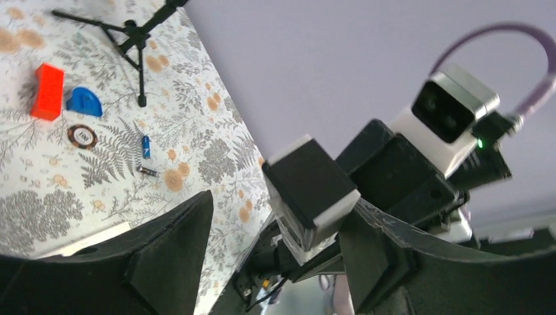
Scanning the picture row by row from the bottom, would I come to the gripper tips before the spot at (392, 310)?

no

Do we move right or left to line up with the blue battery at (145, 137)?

left

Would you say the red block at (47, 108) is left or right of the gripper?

left

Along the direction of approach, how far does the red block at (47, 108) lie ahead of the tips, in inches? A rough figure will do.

8 in

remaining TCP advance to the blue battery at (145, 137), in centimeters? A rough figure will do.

28 cm

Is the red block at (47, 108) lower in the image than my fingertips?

no

